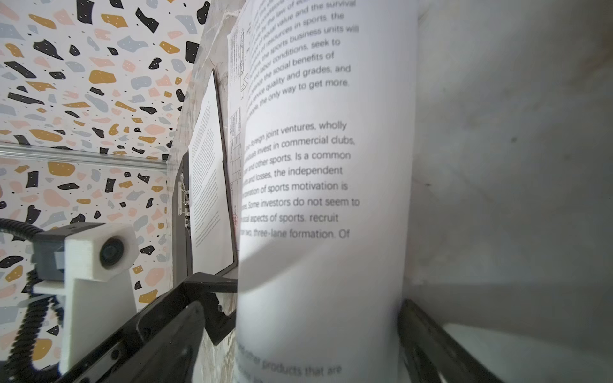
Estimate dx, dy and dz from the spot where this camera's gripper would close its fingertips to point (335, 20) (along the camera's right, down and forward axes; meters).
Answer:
(0.016, -0.122, 0.002)

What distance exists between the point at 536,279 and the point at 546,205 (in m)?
0.022

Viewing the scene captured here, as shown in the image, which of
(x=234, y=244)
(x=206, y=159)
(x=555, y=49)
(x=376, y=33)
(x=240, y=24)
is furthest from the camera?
(x=206, y=159)

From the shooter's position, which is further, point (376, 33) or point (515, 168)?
point (376, 33)

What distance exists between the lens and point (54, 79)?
52.3 cm

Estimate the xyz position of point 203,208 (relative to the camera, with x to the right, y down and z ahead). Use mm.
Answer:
(-172, 32, 375)

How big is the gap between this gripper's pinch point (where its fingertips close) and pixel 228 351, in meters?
0.222

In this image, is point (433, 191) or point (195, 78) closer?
point (433, 191)

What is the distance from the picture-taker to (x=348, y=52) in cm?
9.3

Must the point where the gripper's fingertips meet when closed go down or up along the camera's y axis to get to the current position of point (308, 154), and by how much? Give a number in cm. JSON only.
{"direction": "up", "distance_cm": 6.4}

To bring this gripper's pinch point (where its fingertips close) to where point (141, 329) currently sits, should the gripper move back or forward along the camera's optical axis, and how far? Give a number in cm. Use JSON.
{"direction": "forward", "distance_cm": 6.6}

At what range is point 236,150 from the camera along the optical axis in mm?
269

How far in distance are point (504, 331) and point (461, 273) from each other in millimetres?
19

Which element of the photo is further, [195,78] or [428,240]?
[195,78]

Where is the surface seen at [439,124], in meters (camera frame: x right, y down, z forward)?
(0.057, -0.025, 0.089)

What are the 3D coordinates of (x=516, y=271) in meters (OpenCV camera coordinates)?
(0.070, 0.025, 0.069)

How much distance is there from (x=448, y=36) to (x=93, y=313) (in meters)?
0.250

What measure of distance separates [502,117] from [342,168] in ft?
0.186

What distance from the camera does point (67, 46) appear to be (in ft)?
1.541

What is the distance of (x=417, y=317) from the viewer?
8.1 cm

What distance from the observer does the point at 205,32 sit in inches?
17.31

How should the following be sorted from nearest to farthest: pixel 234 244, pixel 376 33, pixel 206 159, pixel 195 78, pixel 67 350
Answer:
pixel 376 33 < pixel 67 350 < pixel 234 244 < pixel 206 159 < pixel 195 78

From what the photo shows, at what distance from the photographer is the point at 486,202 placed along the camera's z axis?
76 mm

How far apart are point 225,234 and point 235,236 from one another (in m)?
0.031

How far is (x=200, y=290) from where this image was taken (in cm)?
20.5

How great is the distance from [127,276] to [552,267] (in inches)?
9.50

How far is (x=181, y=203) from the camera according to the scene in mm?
452
